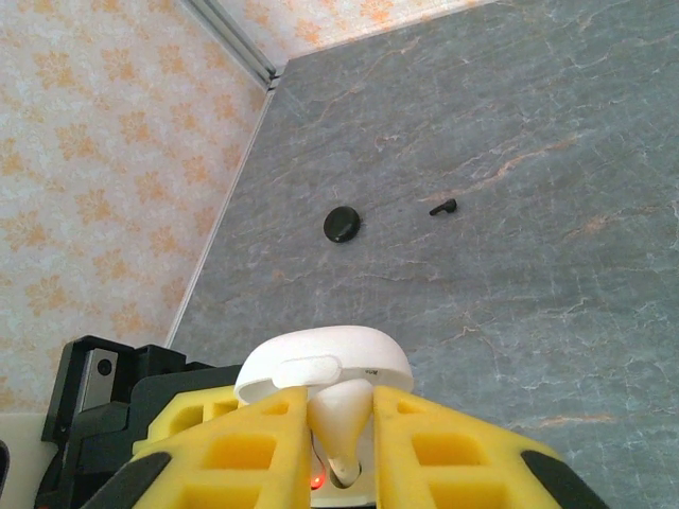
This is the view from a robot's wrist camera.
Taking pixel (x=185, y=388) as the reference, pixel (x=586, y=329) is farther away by 226 mm.
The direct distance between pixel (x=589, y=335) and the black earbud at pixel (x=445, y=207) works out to 193 mm.
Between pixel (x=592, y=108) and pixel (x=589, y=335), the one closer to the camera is pixel (x=589, y=335).
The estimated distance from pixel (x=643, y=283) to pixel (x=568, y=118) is 195 mm.
